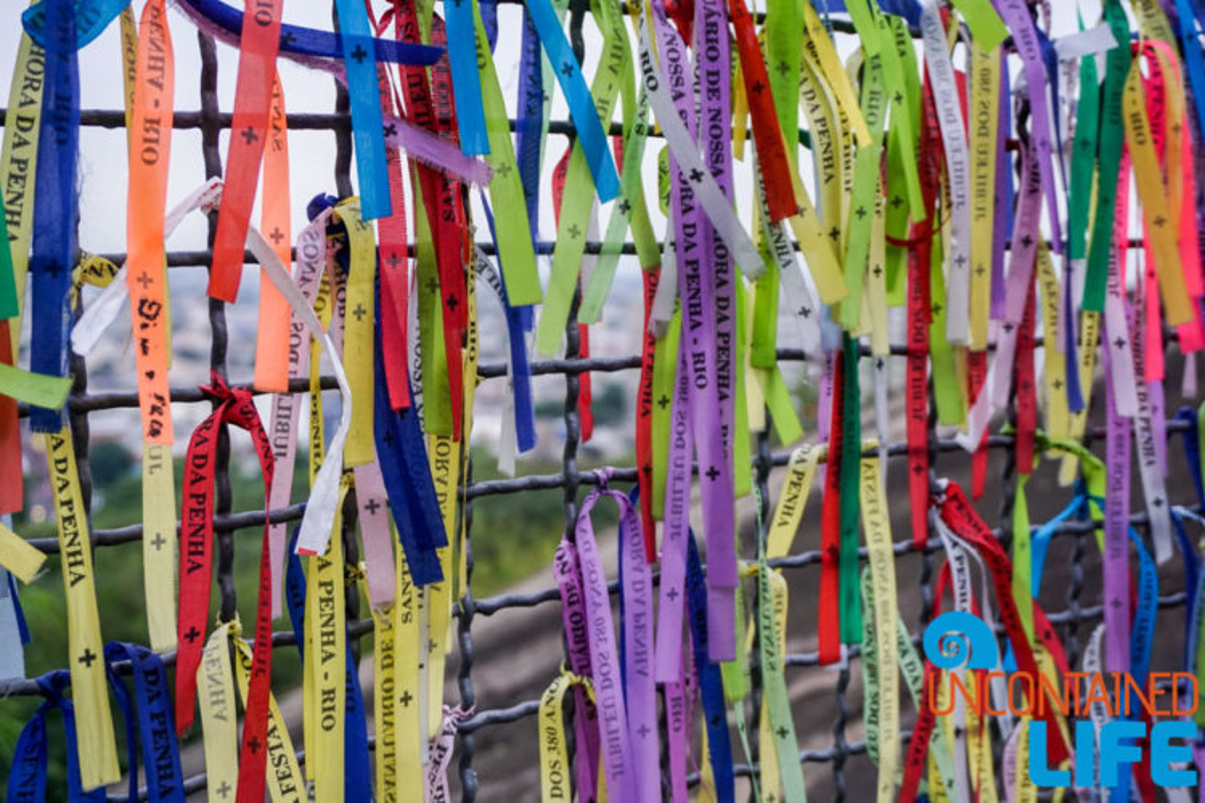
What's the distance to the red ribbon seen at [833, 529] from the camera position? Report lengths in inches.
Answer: About 39.2 inches from the camera.
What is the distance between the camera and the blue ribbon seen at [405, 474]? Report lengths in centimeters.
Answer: About 86.2 centimeters.
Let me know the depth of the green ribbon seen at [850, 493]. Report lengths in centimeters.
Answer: About 99.2 centimeters.
